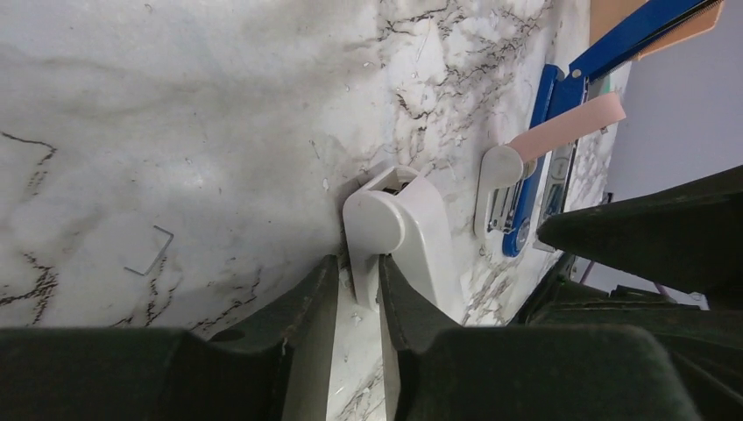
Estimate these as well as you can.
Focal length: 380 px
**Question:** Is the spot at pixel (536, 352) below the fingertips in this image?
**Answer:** yes

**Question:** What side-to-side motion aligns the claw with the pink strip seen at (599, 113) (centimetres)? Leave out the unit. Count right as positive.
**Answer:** 12.3

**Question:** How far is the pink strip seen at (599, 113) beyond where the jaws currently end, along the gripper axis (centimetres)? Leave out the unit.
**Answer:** 8.1

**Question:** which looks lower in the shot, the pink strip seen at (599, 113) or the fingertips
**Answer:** the fingertips

